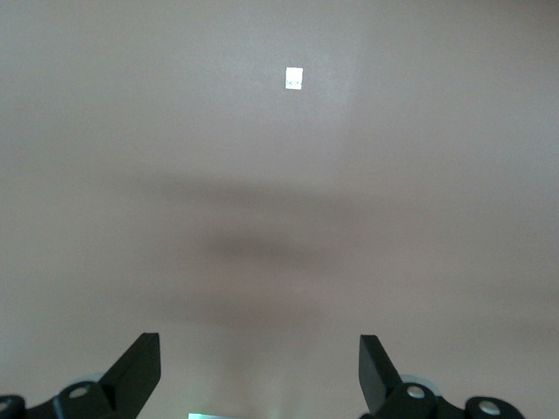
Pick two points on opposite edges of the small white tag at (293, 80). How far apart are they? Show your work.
Physical span ≈ 3.1 cm
Endpoints: (293, 67), (293, 89)
Apparent span = 89 − 67 = 22 px
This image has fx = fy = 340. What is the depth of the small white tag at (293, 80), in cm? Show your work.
Depth = focal length × physical span / apparent span = 340 × 3.1 / 22 = 47.9 cm
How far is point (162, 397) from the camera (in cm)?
67.0
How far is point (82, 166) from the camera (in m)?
0.539
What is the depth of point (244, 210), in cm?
56.4
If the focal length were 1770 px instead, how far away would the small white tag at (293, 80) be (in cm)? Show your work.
Depth = focal length × physical span / apparent span = 1770 × 3.1 / 22 = 249.4 cm
